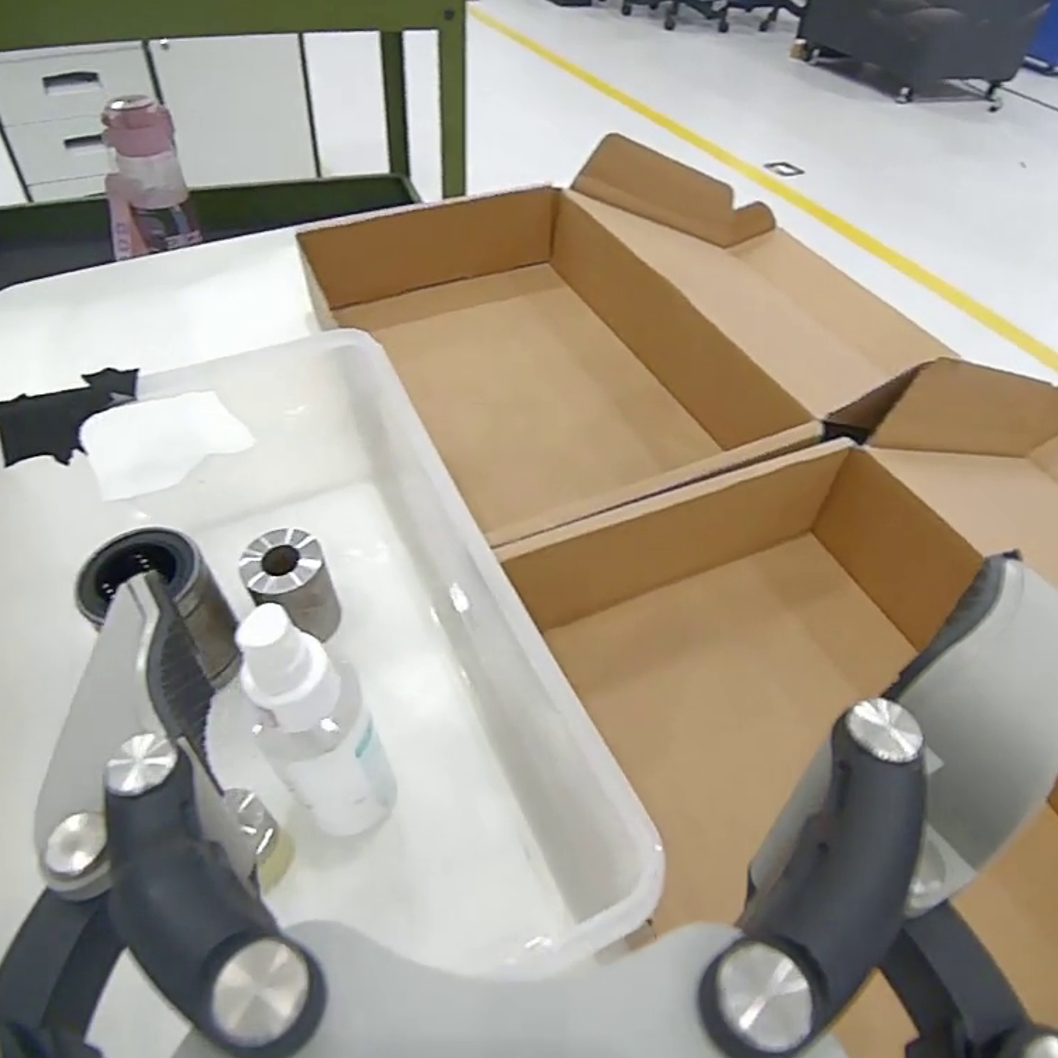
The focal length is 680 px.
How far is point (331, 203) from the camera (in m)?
1.029
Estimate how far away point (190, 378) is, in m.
0.326
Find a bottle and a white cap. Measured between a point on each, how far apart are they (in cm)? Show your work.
Bottle: at (319, 737), depth ≈ 22.6 cm
White cap: at (288, 675), depth ≈ 20.6 cm
Offset in the image plane ≈ 2.5 cm
Depth offset = 22.6 − 20.6 = 2.0 cm
Straight-line distance = √(offset in the image plane² + depth offset²) = √(2.5² + 2.0²) = 3.2 cm
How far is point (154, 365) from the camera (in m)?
0.484
